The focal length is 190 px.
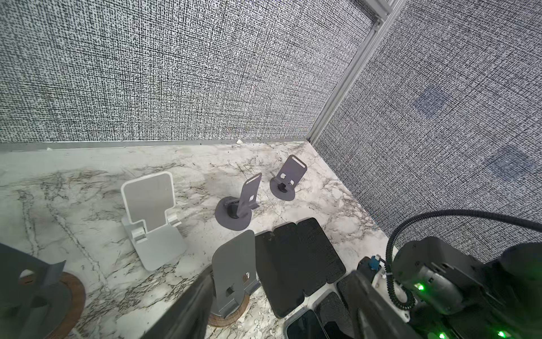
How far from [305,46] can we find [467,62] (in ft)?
1.403

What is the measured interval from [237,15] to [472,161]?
0.688m

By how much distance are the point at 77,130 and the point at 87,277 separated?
0.980ft

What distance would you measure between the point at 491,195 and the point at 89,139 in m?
0.984

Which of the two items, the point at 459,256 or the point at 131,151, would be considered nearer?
the point at 459,256

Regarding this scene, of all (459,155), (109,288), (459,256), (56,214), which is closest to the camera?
(459,256)

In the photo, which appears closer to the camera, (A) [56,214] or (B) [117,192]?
(A) [56,214]

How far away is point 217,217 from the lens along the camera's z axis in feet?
1.346

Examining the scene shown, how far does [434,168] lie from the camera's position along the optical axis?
0.573m

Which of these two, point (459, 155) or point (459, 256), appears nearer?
point (459, 256)

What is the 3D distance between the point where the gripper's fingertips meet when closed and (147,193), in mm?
267

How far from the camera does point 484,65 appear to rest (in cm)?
47.7

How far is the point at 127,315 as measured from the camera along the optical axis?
0.258m

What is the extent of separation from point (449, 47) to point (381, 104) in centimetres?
20.6

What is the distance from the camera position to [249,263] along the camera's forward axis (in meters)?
0.280

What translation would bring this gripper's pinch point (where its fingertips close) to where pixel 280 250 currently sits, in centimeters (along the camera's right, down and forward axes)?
(0.4, 10.5, 32.0)

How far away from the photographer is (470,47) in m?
0.491

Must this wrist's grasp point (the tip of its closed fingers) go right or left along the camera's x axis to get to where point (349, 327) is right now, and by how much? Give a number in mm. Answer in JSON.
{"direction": "right", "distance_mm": 142}

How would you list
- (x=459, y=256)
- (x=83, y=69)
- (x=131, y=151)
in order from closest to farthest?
(x=459, y=256) < (x=83, y=69) < (x=131, y=151)

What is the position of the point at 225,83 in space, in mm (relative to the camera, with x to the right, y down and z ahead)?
(-142, -229, 509)

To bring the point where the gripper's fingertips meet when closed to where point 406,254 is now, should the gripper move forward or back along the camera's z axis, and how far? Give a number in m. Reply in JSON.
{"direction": "forward", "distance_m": 0.168}

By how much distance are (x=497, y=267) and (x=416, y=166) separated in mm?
443

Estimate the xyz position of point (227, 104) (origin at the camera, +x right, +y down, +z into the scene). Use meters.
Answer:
(-0.149, -0.192, 0.553)

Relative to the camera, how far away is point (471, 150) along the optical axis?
51.0 cm

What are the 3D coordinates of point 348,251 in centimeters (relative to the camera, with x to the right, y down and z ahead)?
(18.9, 19.6, 51.2)

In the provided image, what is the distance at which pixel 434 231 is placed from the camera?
593mm

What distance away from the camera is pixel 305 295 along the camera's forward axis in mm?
376
